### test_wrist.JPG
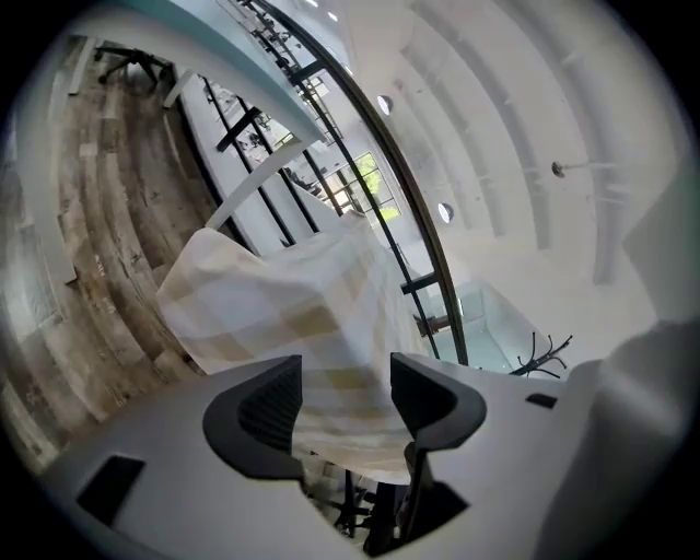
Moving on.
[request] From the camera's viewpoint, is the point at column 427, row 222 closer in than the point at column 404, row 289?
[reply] Yes.
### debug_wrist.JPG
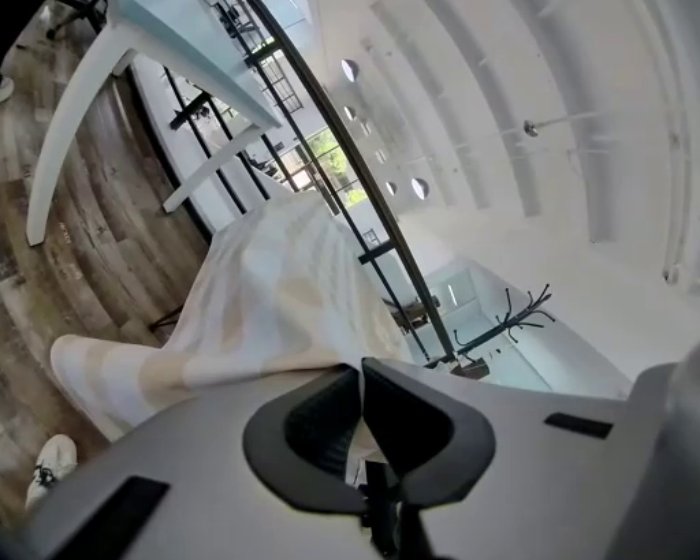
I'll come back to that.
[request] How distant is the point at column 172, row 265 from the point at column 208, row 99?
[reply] 96.6 centimetres.
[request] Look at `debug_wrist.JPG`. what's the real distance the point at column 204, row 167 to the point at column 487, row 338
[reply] 183.7 centimetres.
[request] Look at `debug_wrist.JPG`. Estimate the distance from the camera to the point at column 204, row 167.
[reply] 76.3 centimetres.
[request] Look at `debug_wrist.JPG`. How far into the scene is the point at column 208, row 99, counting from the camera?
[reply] 79.8 centimetres.
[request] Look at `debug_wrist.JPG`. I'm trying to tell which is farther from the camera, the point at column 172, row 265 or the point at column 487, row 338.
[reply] The point at column 487, row 338.
